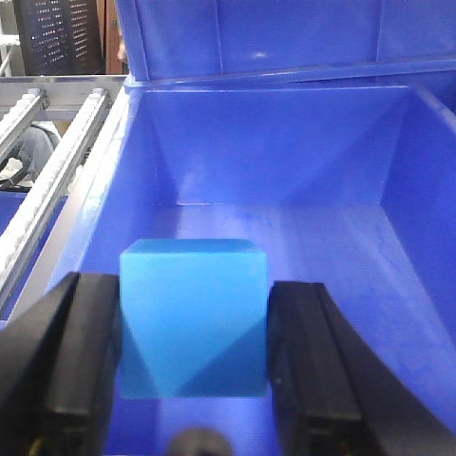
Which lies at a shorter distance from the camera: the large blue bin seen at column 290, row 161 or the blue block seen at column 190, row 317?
The blue block
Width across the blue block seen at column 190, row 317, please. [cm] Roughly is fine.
3 centimeters
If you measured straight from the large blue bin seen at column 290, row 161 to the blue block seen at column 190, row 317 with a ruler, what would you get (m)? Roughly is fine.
0.53 meters
